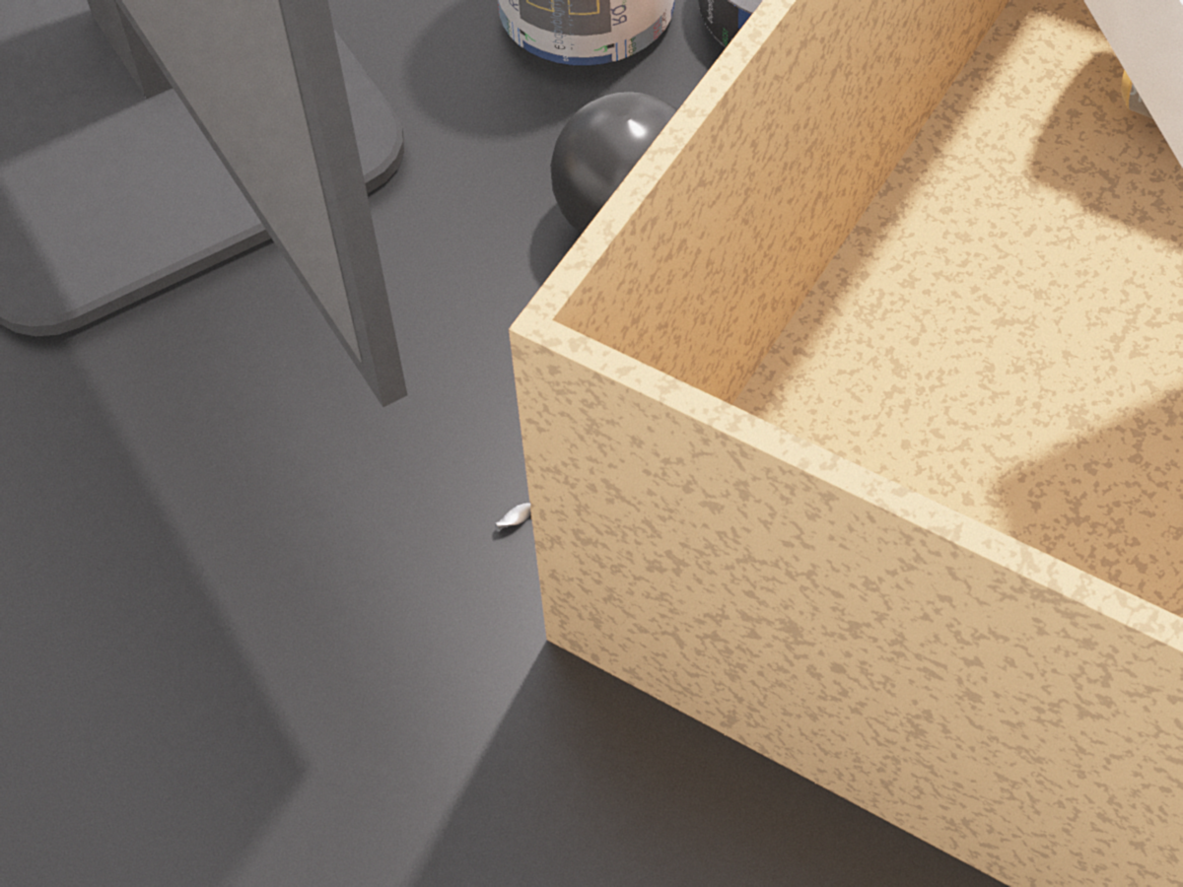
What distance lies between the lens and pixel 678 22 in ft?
2.635

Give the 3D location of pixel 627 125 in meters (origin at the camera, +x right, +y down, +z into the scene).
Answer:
(0.013, -0.111, 0.698)

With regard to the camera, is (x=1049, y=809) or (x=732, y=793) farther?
(x=732, y=793)

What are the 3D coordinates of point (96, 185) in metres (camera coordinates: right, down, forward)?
(-0.187, -0.097, 0.754)

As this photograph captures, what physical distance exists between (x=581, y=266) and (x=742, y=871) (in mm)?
202

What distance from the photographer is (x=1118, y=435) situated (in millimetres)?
684

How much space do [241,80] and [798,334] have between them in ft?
0.827

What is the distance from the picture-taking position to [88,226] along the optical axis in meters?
0.743

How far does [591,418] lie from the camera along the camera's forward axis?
1.713 feet

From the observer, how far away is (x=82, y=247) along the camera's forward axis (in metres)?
0.738

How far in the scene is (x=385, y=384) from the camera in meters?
0.565

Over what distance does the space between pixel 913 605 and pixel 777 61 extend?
0.563 ft

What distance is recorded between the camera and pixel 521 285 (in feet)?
2.405

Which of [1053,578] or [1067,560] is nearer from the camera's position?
[1053,578]

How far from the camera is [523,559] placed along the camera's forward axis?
669mm

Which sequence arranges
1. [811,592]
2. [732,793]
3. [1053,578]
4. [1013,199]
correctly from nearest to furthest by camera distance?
1. [1053,578]
2. [811,592]
3. [732,793]
4. [1013,199]

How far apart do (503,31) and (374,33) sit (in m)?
0.052

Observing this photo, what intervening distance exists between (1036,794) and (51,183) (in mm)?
433

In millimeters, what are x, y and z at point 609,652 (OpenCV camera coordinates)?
(6, 66, 632)

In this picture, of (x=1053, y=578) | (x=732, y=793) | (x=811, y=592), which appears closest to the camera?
(x=1053, y=578)

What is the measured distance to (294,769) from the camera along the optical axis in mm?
631

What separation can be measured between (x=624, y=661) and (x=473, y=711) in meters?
0.052

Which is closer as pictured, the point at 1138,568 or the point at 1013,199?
the point at 1138,568
